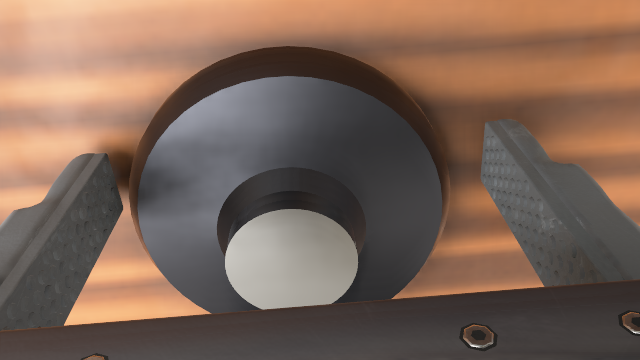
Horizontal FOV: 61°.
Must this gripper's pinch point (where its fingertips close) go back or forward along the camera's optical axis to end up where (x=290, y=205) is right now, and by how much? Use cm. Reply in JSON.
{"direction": "back", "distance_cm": 2.4}

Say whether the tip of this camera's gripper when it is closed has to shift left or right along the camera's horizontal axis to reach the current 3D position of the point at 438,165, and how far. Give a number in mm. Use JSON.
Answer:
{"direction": "right", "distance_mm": 41}

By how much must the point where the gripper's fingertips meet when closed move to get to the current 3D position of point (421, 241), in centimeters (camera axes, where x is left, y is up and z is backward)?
(-3.8, -2.4, -0.6)

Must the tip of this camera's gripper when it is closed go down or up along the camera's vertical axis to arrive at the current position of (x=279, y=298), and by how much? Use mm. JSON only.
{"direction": "down", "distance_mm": 38}

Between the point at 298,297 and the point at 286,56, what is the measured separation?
0.219 ft

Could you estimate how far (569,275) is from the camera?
0.363 ft

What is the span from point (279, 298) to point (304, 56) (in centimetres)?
6.7

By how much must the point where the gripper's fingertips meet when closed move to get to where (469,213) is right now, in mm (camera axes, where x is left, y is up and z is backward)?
(-57, -16, -20)

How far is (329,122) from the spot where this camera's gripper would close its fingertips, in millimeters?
22

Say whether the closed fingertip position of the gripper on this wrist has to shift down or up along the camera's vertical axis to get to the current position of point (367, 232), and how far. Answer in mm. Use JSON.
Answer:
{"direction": "down", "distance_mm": 20}

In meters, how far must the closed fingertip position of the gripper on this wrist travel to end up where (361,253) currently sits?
0.033

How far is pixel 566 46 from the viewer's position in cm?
15.6

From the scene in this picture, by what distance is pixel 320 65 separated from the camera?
14.5cm

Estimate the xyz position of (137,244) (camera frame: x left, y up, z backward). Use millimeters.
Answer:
(62, -22, -184)

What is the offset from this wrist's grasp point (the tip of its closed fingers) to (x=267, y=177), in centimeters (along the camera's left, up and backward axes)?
(0.8, -0.4, 1.5)

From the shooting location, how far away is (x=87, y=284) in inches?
7.54

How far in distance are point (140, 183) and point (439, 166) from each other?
0.087 m

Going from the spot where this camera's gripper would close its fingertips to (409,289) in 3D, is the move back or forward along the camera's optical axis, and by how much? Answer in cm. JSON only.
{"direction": "forward", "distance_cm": 3.6}

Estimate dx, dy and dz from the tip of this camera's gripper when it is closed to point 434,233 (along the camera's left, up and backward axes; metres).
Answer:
(-0.042, -0.021, -0.006)

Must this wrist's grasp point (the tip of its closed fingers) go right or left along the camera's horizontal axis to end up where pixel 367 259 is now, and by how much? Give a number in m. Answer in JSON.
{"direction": "right", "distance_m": 0.021}
